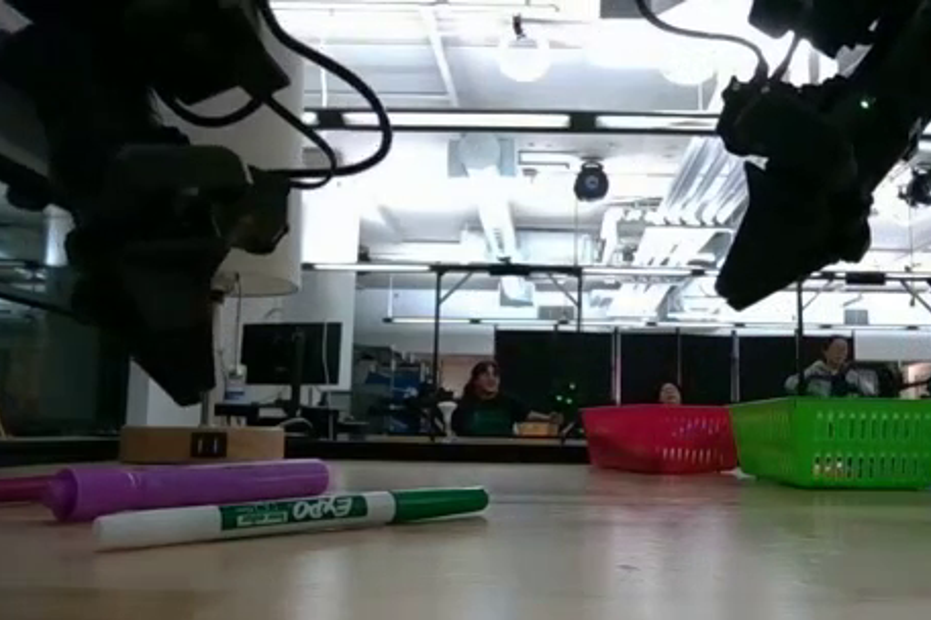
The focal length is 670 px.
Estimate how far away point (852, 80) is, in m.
0.395
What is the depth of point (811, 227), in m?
0.379
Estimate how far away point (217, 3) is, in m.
0.334
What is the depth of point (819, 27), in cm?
39.9
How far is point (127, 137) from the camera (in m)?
0.343
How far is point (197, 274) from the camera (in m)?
0.342
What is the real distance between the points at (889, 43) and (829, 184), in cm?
11.5
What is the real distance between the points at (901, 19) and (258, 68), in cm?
36.6
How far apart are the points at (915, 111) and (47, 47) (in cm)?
46.4
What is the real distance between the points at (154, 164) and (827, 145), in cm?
31.0
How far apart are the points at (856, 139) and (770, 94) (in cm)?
7.6
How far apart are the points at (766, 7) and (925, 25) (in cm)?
9.1
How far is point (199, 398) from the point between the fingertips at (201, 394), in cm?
1.4
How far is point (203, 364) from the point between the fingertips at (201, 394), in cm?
2.3
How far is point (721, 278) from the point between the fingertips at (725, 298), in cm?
2.5
